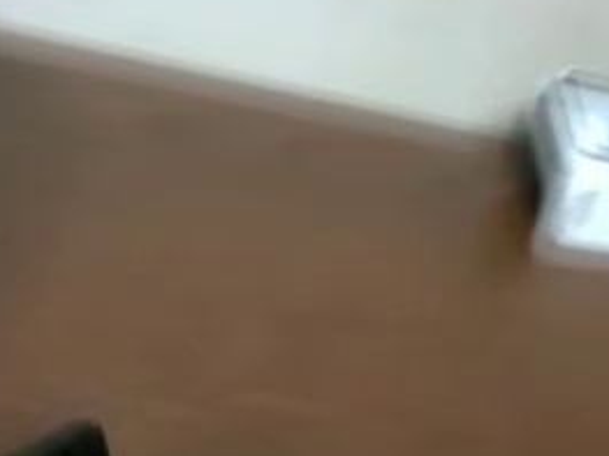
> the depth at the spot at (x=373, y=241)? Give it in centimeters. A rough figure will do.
approximately 49 cm
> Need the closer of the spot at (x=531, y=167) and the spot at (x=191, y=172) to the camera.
the spot at (x=191, y=172)
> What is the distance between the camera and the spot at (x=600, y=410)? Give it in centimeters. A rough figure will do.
approximately 40 cm
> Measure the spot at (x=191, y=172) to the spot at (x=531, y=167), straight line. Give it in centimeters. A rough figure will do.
approximately 30 cm
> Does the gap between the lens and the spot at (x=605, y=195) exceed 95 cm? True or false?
false
